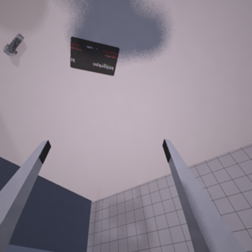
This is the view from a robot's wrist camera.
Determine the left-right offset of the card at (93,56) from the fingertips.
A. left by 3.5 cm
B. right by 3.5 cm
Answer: A
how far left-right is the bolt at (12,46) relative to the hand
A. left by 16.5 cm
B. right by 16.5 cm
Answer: A
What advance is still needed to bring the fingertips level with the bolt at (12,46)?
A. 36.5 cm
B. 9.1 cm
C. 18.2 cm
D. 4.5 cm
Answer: C
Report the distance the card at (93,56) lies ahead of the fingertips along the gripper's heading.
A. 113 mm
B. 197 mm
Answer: B
